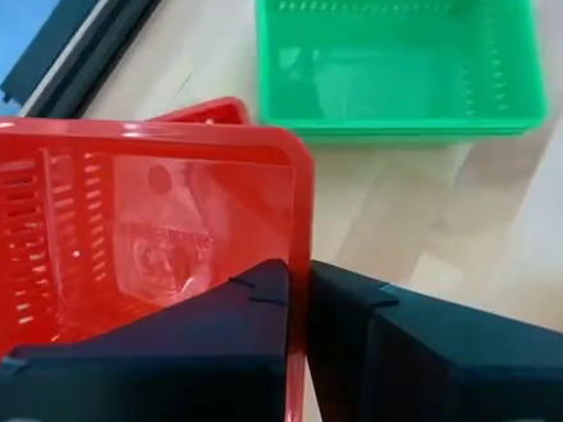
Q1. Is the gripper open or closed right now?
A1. The gripper is closed, pinching the rim of a red basket.

Q2. distance camera the point at (106, 238)
A2. 0.163m.

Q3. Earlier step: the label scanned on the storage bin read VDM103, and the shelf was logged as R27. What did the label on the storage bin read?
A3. The storage bin label read VDM103.

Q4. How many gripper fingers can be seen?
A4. Two gripper fingers can be seen.

Q5. Which is the more distant of the point at (67, 187) and the point at (424, 54)?
A5. The point at (424, 54).

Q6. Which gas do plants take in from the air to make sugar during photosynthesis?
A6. Plants take in carbon dioxide.

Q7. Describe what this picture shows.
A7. A dark gripper holds a red plastic basket by its rim above a light surface, with green plastic basketware behind it.

